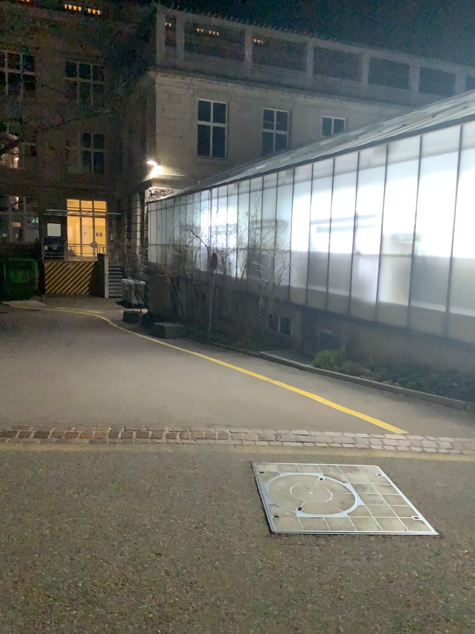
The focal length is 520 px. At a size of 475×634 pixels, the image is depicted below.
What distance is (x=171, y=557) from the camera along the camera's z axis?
2.93 meters

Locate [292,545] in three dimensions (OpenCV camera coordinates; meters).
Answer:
(0.33, 1.39, 3.12)

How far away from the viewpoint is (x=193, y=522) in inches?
131

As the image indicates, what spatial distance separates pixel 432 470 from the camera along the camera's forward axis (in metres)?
4.35

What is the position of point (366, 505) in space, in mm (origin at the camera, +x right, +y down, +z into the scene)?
(903, 1358, 3658)

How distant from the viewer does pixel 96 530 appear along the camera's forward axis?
10.4 ft

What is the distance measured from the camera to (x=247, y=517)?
11.2 feet

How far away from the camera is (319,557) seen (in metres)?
3.00

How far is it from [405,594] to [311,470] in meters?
1.52

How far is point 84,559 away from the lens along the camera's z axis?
2867 mm

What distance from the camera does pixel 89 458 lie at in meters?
4.23

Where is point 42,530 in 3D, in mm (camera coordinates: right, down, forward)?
(-1164, 1315, 3143)

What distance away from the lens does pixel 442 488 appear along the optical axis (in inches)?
159

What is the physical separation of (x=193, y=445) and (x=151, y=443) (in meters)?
0.37
